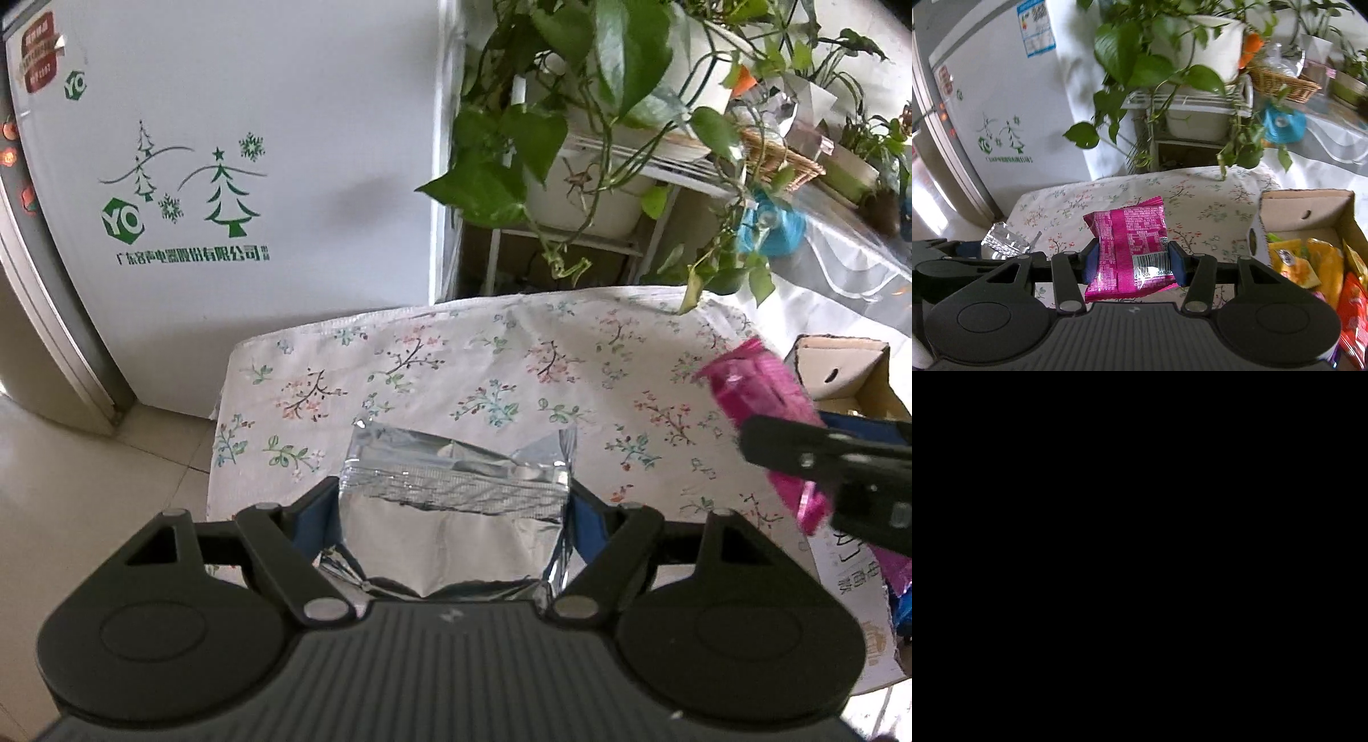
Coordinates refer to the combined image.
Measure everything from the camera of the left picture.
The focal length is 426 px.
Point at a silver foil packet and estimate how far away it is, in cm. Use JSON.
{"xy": [450, 509], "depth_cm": 12.4}
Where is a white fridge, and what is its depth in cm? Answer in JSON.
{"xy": [228, 172], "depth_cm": 29.4}
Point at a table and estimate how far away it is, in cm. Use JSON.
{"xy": [456, 366], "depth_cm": 34.6}
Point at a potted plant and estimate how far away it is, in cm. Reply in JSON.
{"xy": [581, 189], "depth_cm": 31.0}
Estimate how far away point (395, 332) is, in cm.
37.1
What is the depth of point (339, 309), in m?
0.40
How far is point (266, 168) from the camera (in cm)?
29.2
